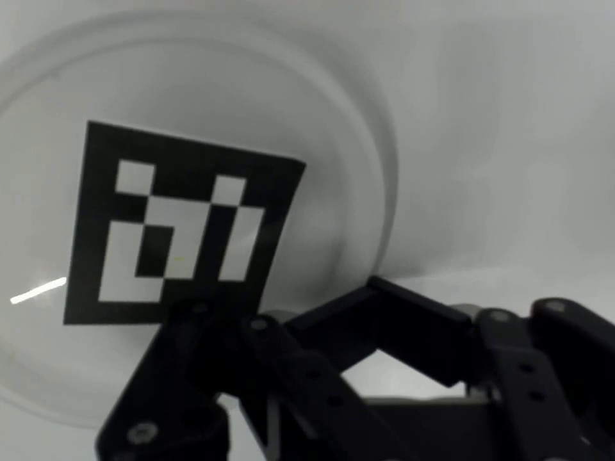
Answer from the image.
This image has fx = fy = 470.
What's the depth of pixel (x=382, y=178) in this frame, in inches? around 5.8 inches
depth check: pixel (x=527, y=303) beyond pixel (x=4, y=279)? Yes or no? yes
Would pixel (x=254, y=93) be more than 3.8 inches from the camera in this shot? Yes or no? yes
